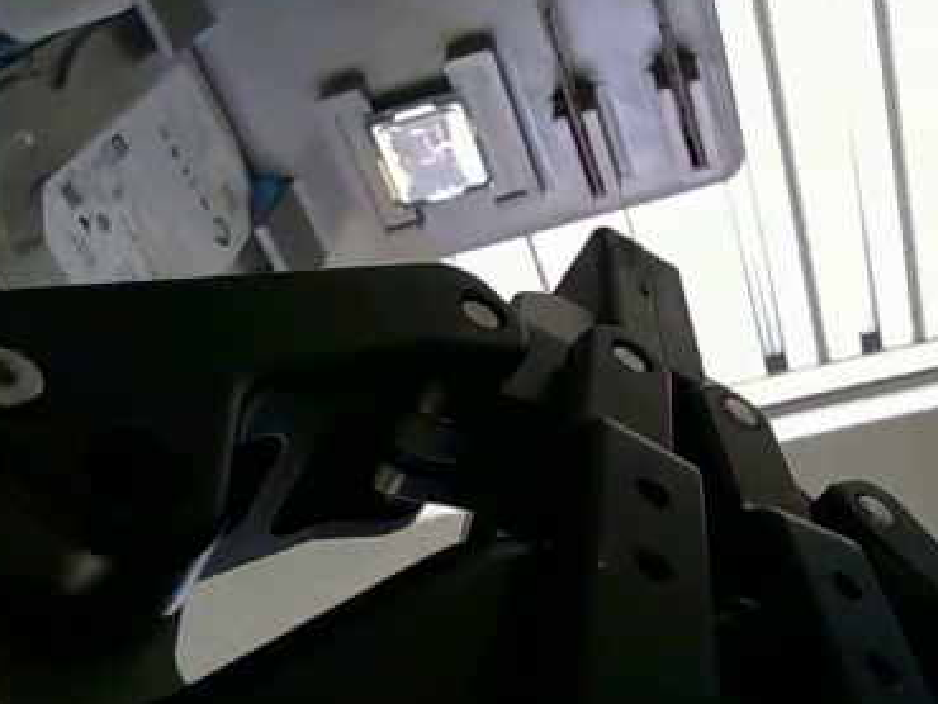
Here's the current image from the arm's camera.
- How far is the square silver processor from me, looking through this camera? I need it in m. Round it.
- 0.35 metres
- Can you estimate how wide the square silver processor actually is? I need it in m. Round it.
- 0.04 metres
